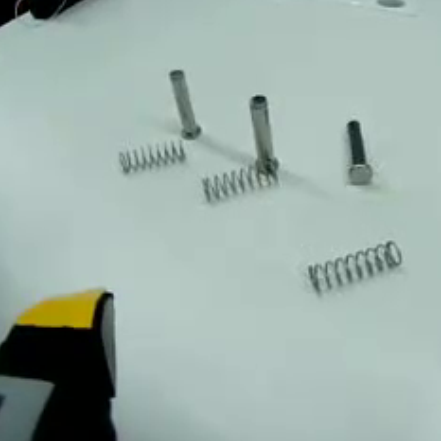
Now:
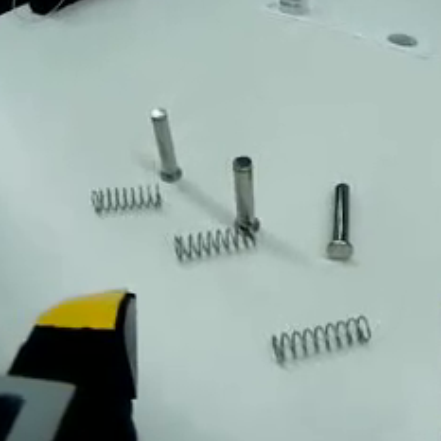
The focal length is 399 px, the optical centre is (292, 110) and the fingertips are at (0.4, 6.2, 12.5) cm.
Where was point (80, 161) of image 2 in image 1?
[100, 132]
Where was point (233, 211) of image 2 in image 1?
[253, 153]
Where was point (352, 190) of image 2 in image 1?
[363, 127]
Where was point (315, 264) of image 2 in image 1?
[338, 193]
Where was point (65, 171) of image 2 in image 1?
[87, 142]
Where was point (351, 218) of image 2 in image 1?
[366, 150]
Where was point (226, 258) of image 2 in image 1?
[251, 195]
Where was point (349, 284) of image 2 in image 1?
[374, 210]
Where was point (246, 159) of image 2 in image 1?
[262, 98]
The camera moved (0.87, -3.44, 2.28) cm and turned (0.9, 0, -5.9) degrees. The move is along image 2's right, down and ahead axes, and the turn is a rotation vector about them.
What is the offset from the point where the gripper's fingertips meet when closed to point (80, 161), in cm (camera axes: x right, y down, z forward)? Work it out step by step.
In image 1: (100, 132)
Lens distortion: too large to triangulate
Depth by eye: about 30.3 cm
Right of the camera: about -18.1 cm
Down from the camera: about 4.4 cm
Offset = (right, down, depth) - fingertips = (-18.1, 4.4, 30.3) - (0.4, 6.2, 12.5) = (-18.5, -1.8, 17.8) cm
Between the fingers? no
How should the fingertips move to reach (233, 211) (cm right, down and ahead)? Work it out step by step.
In image 1: (253, 153)
Lens distortion: small
With the camera's turn undone = (253, 153) rotated by (-0.9, 0, 5.9) degrees = (248, 155)
Shift in y = 155 - 211 = -56 px
Pixels from centre = 155 - 110 = 45 px
Depth = (focal length * move down - pixels from centre * move ahead) / shift = (399 * (-3.44) - 45 * 2.28) / (-56) = (-1372.56 - 102.6) / (-56) = -1475.16 / (-56) = 26.3 cm
Right of the camera: about -4.0 cm
Down from the camera: about 6.8 cm
Offset = (right, down, depth) - fingertips = (-4.0, 6.8, 26.3) - (0.4, 6.2, 12.5) = (-4.4, 0.6, 13.8) cm
Between the fingers? no
